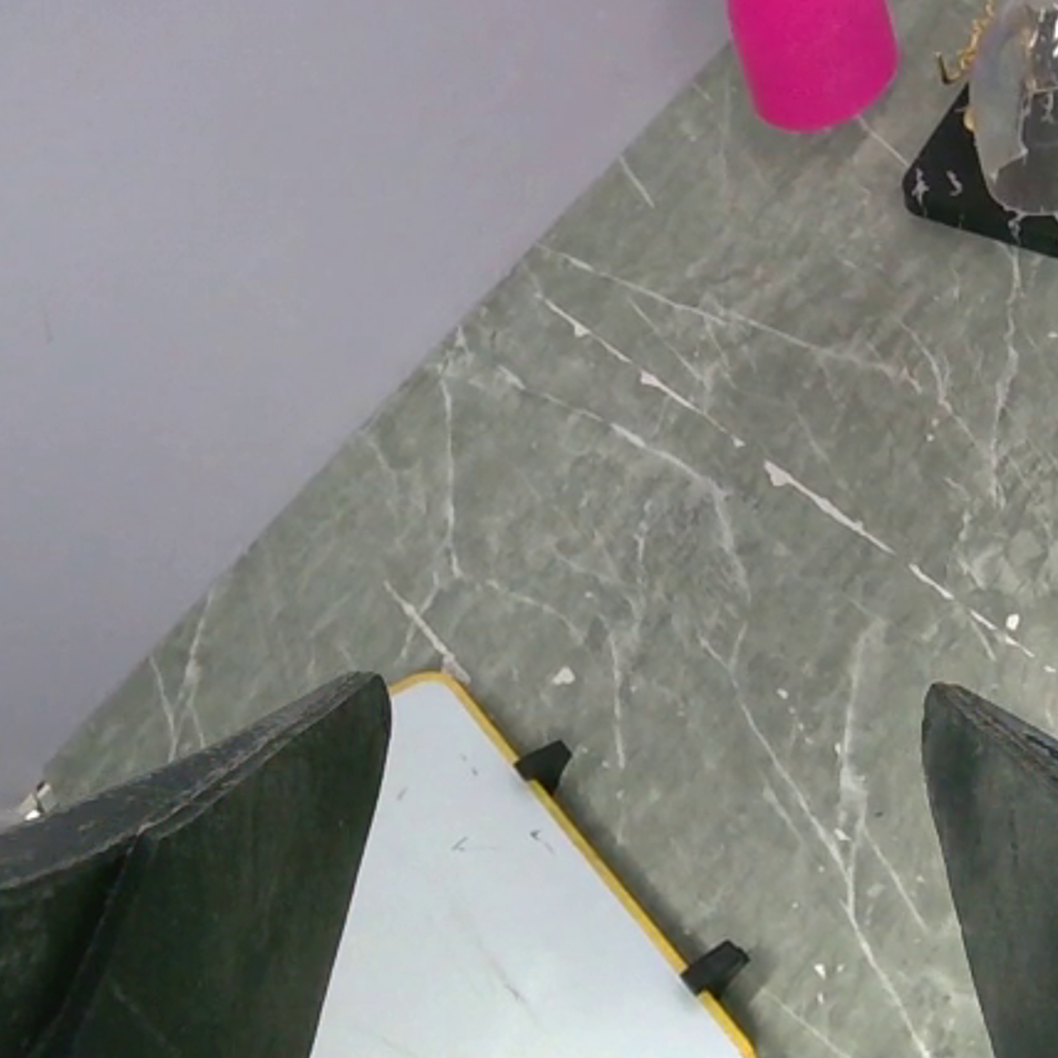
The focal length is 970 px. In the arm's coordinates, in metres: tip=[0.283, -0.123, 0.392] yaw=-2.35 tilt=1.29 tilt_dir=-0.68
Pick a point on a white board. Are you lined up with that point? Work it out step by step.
White board: pixel (511, 1022)
Spot straight below the gripper: (918, 903)
Offset right in the picture ≈ -0.185 m
Offset up in the picture ≈ -0.055 m
Picture right, in the arm's axes = (cos(yaw), sin(yaw)) = (cos(-2.35), sin(-2.35)) = (-0.703, -0.711)
Picture up, in the arm's axes = (-sin(yaw), cos(yaw)) = (0.711, -0.703)
Move = offset right × picture right + offset up × picture up = -0.185 × (-0.703, -0.711) + (-0.055) × (0.711, -0.703) = (0.091, 0.170) m
Target = tip + move = (0.283, -0.123) + (0.091, 0.170) = (0.374, 0.047) m
Distance to move = √(0.091² + 0.170²) = 0.193 m
Lined up (within 0.02 m)? 0.193 ≥ 0.02, so no
